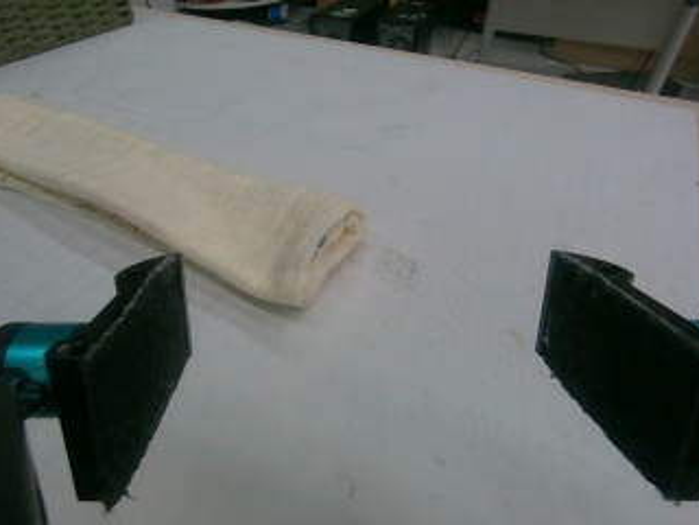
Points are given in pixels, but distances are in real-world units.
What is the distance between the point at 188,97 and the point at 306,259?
258 mm

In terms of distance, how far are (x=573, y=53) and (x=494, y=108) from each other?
239.4 cm

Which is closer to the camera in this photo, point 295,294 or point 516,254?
point 295,294

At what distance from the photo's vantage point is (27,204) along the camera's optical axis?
0.268 m

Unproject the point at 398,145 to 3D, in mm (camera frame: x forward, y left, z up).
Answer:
(336, -34, 82)

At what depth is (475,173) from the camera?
31.1 cm

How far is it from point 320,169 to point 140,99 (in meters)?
0.189

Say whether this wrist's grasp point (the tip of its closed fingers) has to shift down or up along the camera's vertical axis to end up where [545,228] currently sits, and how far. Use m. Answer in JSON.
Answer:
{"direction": "up", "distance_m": 0.027}

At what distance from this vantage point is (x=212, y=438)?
0.167 m

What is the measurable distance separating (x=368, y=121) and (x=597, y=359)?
306 millimetres

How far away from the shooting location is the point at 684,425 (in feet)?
0.230

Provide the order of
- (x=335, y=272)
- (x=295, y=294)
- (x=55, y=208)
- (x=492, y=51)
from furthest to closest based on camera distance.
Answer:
(x=492, y=51) → (x=55, y=208) → (x=335, y=272) → (x=295, y=294)

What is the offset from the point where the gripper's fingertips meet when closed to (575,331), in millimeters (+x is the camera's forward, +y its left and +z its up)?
(-19, -43, -5)

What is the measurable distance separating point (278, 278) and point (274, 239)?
0.089ft

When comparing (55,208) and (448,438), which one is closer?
(448,438)

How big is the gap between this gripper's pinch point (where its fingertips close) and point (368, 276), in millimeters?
122

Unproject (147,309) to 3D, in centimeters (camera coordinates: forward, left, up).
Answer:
(8.1, 3.5, -0.8)

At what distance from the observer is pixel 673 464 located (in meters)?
0.072

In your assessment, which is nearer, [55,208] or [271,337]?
[271,337]

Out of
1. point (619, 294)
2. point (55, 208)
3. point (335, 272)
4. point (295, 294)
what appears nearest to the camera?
point (619, 294)

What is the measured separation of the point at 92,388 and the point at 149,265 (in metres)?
0.030

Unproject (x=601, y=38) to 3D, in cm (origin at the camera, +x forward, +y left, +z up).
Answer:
(171.2, -87.4, 77.9)

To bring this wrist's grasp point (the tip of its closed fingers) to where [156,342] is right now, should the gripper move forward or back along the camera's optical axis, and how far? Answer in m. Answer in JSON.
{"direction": "back", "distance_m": 0.030}

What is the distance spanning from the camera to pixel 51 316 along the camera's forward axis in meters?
0.205

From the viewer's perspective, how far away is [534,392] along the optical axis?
0.622 feet

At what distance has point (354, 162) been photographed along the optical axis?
317 mm

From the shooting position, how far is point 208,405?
6.97 inches
